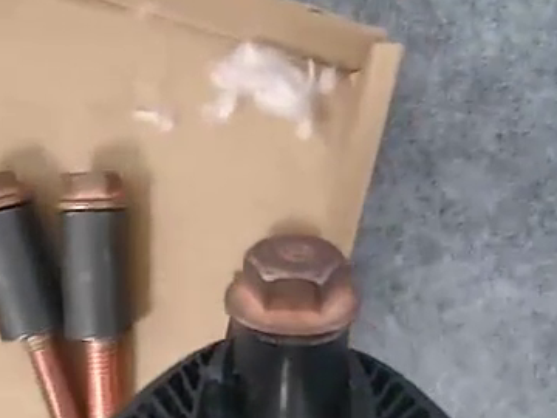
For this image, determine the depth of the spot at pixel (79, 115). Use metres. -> 0.204 meters or so.
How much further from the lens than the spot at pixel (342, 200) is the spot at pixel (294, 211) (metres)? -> The gap is 0.039 meters.
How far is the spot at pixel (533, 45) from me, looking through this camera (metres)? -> Approximately 0.194 meters.
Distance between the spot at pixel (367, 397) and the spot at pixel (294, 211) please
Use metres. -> Roughly 0.089 meters.
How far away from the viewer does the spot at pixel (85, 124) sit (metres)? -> That's 0.203 meters.
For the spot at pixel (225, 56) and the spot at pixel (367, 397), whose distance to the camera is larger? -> The spot at pixel (225, 56) is further.
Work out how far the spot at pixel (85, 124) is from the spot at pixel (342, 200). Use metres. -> 0.086 meters
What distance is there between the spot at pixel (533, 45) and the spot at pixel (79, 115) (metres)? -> About 0.129 meters apart.
